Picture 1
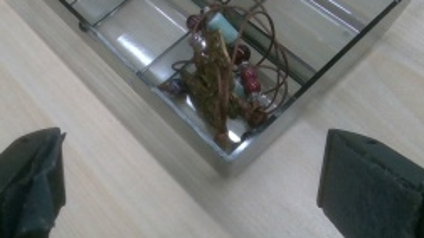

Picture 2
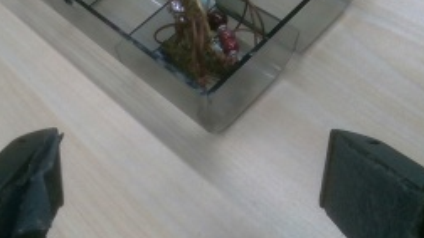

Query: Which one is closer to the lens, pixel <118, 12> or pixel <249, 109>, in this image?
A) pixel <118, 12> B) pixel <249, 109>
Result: B
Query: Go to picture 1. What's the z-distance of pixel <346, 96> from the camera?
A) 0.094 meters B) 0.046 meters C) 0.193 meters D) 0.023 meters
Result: C
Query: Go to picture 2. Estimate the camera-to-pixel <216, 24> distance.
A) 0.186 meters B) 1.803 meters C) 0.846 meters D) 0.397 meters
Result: A
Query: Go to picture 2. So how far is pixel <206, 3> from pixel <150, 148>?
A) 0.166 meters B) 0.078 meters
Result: B
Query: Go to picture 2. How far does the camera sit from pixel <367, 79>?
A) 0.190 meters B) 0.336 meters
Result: A
